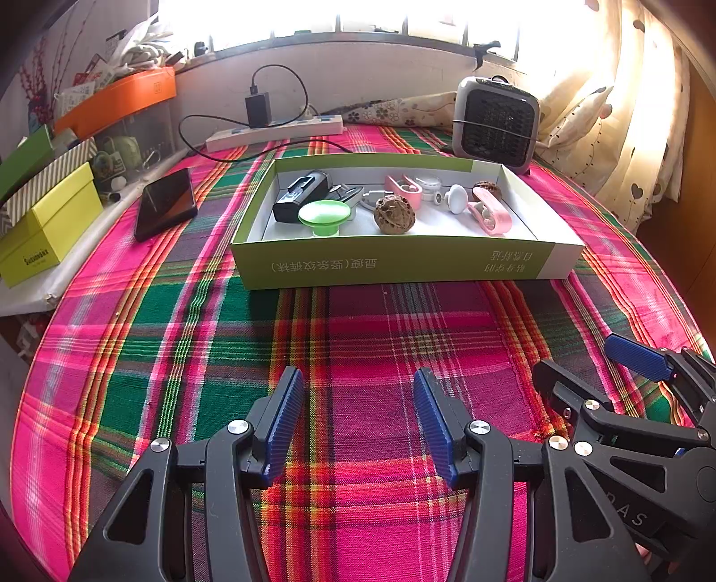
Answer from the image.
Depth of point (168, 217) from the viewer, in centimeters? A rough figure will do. Approximately 22 cm
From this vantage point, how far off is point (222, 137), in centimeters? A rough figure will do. Approximately 39 cm
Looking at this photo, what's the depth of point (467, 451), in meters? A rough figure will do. Approximately 0.07 m
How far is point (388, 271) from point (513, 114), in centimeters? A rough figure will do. Approximately 31 cm
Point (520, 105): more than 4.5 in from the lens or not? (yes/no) Yes
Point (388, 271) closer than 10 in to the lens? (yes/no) Yes
